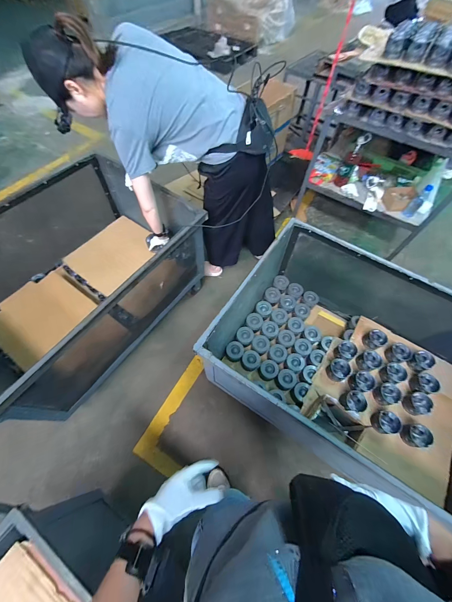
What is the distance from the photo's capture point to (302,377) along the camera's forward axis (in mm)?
1159

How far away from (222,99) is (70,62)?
1.544 feet

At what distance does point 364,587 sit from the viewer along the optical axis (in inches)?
8.33

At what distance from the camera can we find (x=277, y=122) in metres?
1.838

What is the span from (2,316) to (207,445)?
48.34 inches

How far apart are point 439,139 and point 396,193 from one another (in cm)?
36.1

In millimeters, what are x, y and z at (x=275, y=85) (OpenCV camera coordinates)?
(374, -1635, 1842)

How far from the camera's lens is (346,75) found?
1711 mm

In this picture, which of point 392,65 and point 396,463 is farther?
point 392,65

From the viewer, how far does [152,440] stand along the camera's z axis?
4.051ft

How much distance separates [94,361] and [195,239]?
2.442ft

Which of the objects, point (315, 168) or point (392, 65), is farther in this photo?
point (315, 168)

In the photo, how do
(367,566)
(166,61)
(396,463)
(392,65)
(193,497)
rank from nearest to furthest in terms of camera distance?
(367,566), (193,497), (166,61), (396,463), (392,65)

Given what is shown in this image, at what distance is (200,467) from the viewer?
50.6cm

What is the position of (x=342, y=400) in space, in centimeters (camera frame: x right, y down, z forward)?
(50.5, 43.2, 105.0)

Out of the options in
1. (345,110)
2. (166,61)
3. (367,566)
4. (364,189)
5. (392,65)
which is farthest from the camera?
(364,189)

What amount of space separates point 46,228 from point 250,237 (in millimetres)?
1243

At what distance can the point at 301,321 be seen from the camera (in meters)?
1.293

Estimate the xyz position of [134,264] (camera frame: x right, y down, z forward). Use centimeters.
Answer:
(-56.6, -22.9, 150.8)

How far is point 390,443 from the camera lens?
106.5 centimetres

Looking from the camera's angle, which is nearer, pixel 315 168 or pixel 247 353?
pixel 247 353

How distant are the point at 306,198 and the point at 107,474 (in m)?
2.408

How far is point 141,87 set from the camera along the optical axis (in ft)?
2.694
